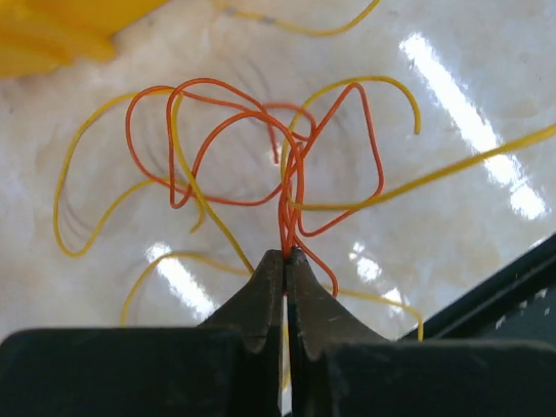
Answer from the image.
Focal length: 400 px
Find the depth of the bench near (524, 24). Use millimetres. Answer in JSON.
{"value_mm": 171}
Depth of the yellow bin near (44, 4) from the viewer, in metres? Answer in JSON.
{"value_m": 0.125}
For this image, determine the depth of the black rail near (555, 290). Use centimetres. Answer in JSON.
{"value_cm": 18.5}
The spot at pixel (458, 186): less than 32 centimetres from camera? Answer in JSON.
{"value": true}
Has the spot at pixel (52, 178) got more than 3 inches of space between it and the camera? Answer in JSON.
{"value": true}
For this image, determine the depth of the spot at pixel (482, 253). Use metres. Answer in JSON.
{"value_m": 0.187}
